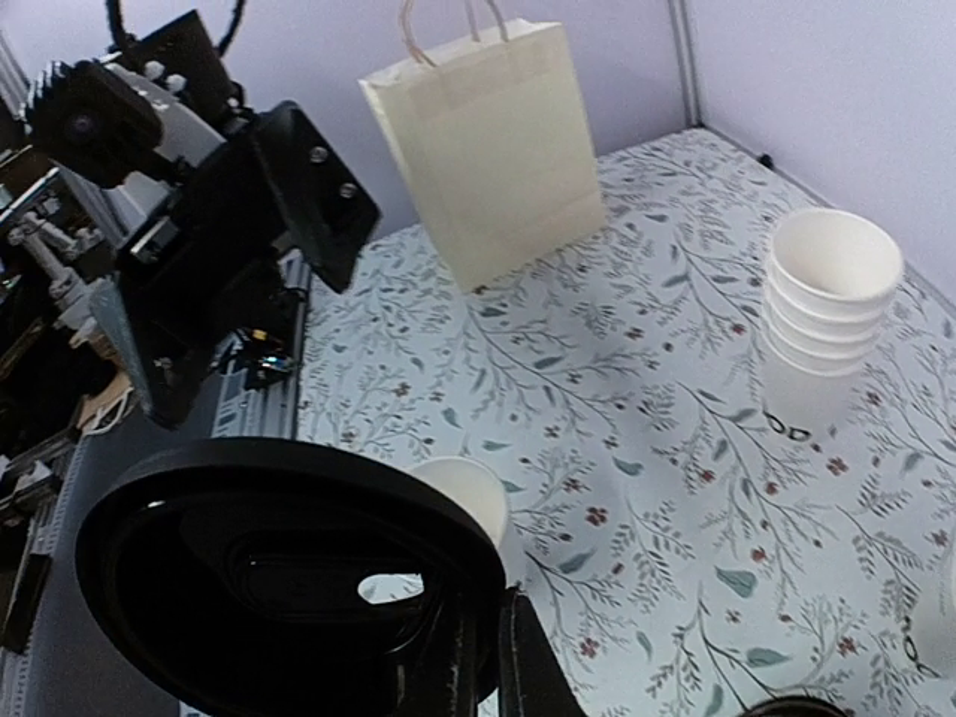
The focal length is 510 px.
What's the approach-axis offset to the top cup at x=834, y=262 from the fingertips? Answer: roughly 8.7 inches
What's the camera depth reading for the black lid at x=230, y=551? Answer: roughly 3.6 inches
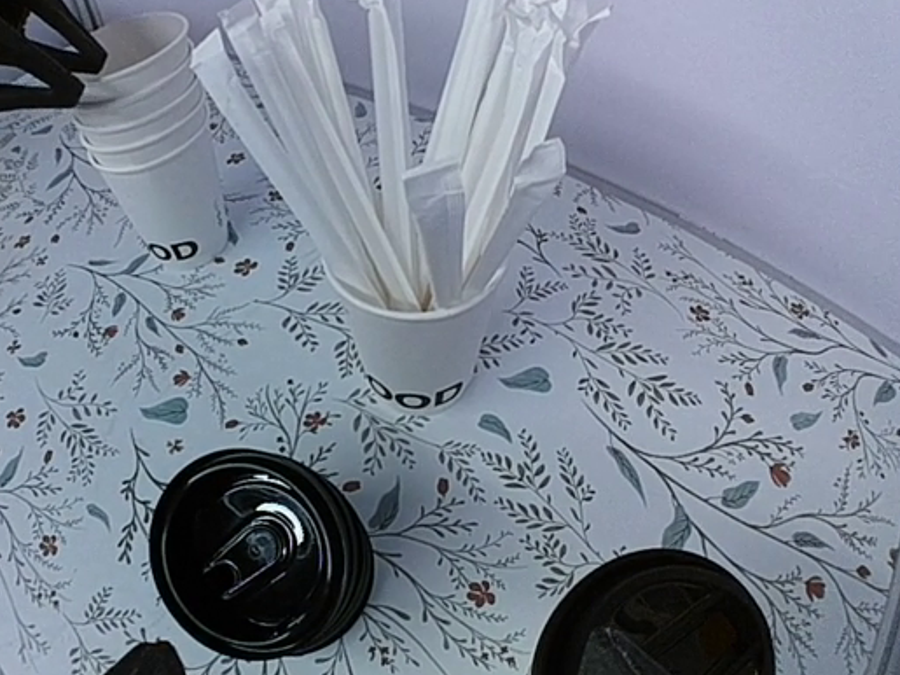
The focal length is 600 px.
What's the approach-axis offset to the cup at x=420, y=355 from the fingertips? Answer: roughly 7.7 inches
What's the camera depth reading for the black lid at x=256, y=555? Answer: roughly 9.7 inches
